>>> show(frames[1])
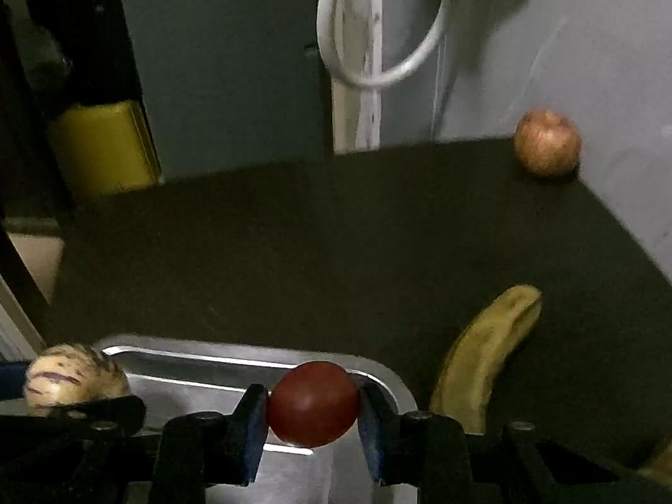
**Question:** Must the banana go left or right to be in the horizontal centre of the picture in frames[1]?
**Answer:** Left.

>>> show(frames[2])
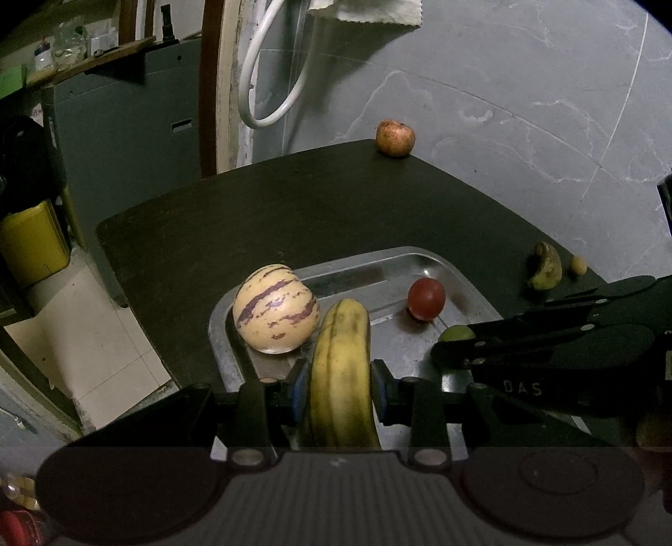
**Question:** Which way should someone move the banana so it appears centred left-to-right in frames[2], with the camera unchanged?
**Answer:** Left.

